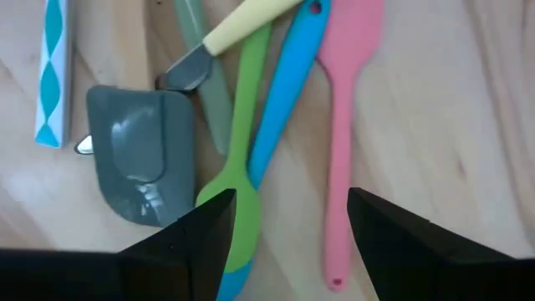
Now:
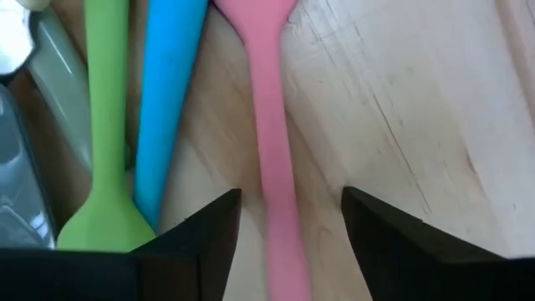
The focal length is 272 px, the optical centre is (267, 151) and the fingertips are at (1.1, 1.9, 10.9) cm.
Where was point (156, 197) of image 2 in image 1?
[261, 172]
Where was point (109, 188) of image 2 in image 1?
[236, 165]
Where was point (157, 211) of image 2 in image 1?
[261, 181]
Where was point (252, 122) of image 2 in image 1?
[328, 134]
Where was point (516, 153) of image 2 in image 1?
[488, 165]
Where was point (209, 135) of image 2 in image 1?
[298, 137]
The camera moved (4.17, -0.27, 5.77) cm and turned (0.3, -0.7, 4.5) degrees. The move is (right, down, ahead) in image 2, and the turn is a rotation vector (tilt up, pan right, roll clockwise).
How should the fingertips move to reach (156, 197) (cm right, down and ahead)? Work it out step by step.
Match in image 1: (261, 172)
Lens distortion: small
Without the rotation = (261, 172) rotated by (-0.3, 0.7, -4.5) degrees = (266, 174)
Disparity in x = 266 - 156 = 110 px
Pixels from centre = 266 - 267 = -1 px
Depth = (focal length · move right - pixels from centre · move ahead) / disparity = (272 · 4.17 - (-1) · 5.77) / 110 = (1134.24 - (-5.77)) / 110 = 1140.01 / 110 = 10.4 cm
Right of the camera = (x - centre x) · depth / focal length = (156 - 267) · 10.4 / 272 = -4.2 cm
Down from the camera = (y - centre y) · depth / focal length = (197 - 151) · 10.4 / 272 = 1.8 cm
Offset = (right, down, depth) - fingertips = (-4.2, 1.8, 10.4) - (1.1, 1.9, 10.9) = (-5.3, -0.1, -0.5) cm
Between the fingers? no
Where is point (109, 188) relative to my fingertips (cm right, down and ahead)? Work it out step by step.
Match in image 1: (236, 165)
Lens distortion: small
Without the rotation = (236, 165) rotated by (-0.3, 0.7, -4.5) degrees = (241, 169)
Disparity in x = 241 - 109 = 132 px
Pixels from centre = 241 - 267 = -26 px
Depth = (focal length · move right - pixels from centre · move ahead) / disparity = (272 · 4.17 - (-26) · 5.77) / 132 = (1134.24 - (-150.02)) / 132 = 1284.26 / 132 = 9.7 cm
Right of the camera = (x - centre x) · depth / focal length = (109 - 267) · 9.7 / 272 = -5.6 cm
Down from the camera = (y - centre y) · depth / focal length = (188 - 151) · 9.7 / 272 = 1.3 cm
Offset = (right, down, depth) - fingertips = (-5.6, 1.3, 9.7) - (1.1, 1.9, 10.9) = (-6.7, -0.6, -1.2) cm
Between the fingers? no
